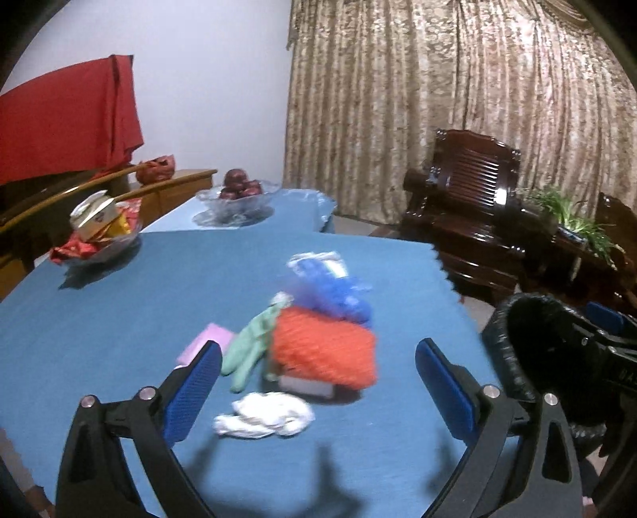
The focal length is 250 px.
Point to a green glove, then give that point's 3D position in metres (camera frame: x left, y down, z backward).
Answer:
(249, 351), at (0.082, 0.094, -0.268)

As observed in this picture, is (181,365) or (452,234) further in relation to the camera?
(452,234)

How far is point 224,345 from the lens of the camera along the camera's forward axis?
0.883 feet

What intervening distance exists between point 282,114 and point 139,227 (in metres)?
2.291

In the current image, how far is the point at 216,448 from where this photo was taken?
0.172 meters

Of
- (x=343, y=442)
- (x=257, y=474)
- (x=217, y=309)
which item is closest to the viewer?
(x=257, y=474)

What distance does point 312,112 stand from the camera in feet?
6.908

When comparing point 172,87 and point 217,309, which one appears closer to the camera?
point 217,309

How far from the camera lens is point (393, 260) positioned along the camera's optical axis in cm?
50.1

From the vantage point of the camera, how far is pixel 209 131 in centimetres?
158.8

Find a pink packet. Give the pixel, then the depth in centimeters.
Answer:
(210, 330), 27.6 centimeters

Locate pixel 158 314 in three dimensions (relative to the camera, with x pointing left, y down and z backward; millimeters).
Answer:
(258, 70, -326)

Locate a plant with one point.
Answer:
[569, 215]

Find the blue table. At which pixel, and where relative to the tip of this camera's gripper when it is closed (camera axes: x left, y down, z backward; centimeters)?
(119, 311), offset (35.0, 3.6, -18.6)

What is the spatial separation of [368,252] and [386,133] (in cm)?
187.2

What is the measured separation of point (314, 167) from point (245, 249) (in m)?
2.099

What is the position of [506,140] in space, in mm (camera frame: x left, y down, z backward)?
(-1498, -1041, -1299)

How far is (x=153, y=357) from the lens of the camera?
253 millimetres

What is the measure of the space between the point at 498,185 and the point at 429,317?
65.86 inches

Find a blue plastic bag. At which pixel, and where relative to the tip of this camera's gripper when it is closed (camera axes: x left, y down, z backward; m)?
(332, 287), offset (-0.014, -0.018, -0.115)

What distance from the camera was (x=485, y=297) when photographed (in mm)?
1208

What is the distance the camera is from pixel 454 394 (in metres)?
0.067

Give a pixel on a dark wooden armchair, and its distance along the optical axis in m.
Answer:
[473,207], 1.486 m
